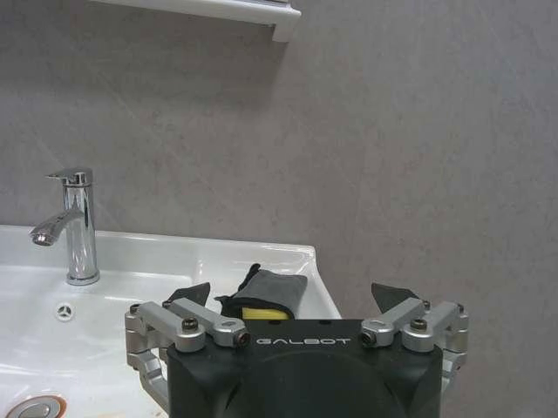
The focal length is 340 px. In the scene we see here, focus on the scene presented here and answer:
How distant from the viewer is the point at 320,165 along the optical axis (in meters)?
0.650

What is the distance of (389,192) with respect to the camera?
2.217 ft

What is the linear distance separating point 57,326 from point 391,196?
62.6 centimetres

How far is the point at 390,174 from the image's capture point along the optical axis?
0.668 m

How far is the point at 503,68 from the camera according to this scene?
64.5 centimetres

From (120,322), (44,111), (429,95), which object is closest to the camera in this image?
(120,322)

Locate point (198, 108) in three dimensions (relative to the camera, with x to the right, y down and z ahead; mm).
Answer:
(-137, -185, 605)

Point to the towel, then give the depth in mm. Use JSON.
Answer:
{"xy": [265, 293], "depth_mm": 507}

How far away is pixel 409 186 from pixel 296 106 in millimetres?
275

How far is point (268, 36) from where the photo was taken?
0.590 m

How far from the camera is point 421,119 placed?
650mm

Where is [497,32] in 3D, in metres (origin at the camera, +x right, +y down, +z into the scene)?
(0.415, -0.336, 0.629)

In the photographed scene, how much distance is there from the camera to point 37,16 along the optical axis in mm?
552

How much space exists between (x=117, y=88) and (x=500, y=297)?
88.9 cm

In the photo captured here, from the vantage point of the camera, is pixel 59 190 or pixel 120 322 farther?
pixel 59 190

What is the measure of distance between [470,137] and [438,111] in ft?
0.284

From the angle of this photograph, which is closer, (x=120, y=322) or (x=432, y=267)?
(x=120, y=322)

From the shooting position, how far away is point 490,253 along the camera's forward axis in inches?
28.52
